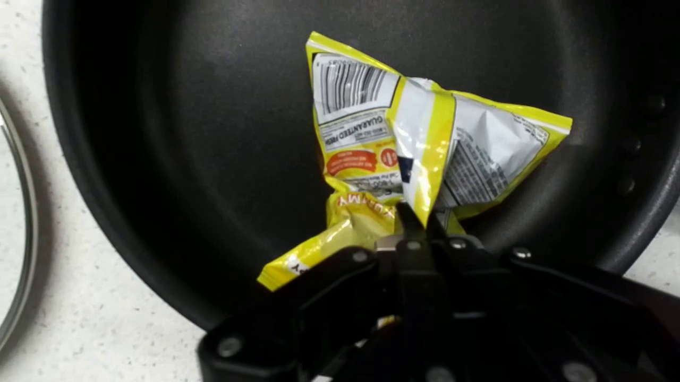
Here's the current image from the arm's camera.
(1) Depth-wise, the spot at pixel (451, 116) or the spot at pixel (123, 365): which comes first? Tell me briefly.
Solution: The spot at pixel (451, 116), it seems.
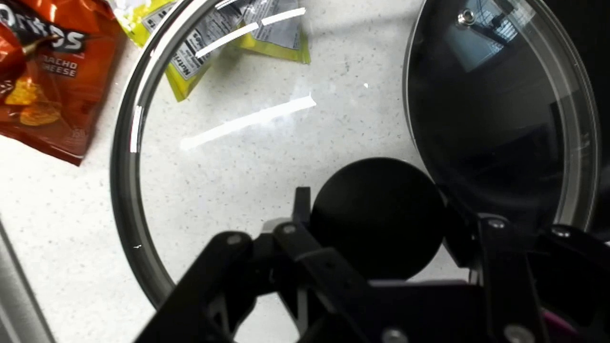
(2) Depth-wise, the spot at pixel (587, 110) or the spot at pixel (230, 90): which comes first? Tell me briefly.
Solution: The spot at pixel (587, 110), it seems.
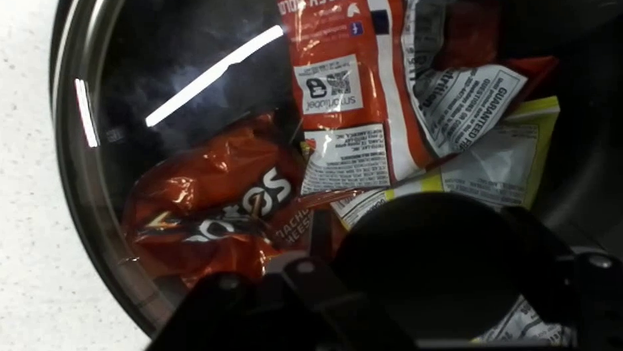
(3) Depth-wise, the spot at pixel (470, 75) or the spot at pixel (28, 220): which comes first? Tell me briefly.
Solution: The spot at pixel (470, 75), it seems.
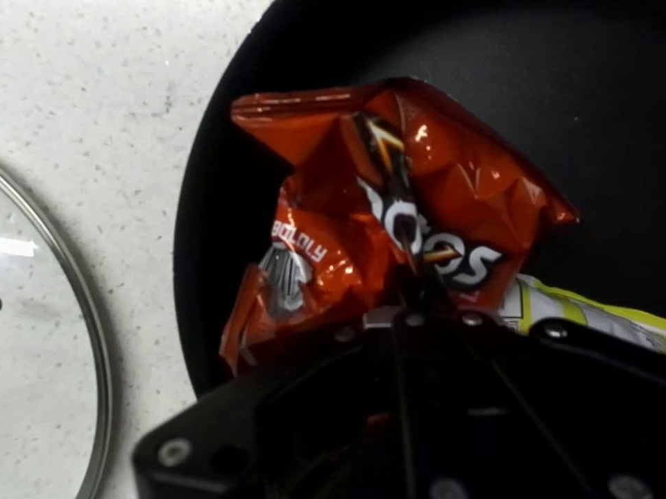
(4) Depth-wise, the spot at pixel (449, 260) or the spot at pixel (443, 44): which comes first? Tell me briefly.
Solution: The spot at pixel (449, 260), it seems.
